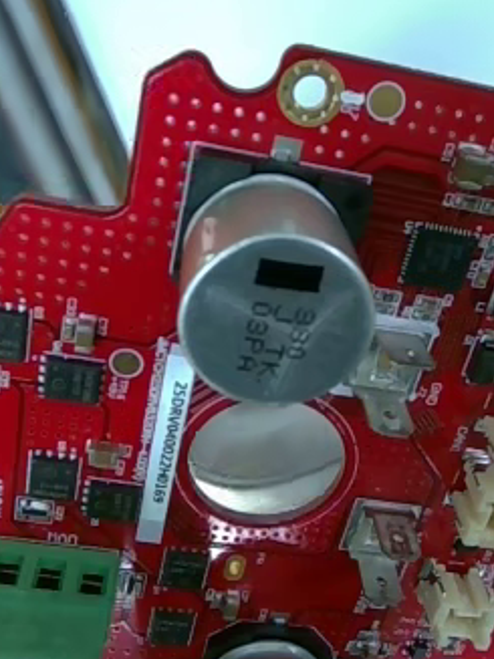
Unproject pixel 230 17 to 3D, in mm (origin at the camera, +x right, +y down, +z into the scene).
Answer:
(-3, -68, 170)

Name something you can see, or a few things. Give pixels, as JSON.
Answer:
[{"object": "round red circuit board", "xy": [315, 355]}]

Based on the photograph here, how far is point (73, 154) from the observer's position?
0.574ft

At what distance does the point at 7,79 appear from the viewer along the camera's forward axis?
0.16 m

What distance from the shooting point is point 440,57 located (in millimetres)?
182

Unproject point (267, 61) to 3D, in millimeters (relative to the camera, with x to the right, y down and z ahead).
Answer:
(5, -60, 177)

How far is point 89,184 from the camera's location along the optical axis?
7.05 inches

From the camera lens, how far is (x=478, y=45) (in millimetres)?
182

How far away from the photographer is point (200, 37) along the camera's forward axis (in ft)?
0.56

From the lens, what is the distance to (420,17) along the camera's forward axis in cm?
17.6

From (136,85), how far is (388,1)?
59 millimetres

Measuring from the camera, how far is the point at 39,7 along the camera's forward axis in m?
0.16
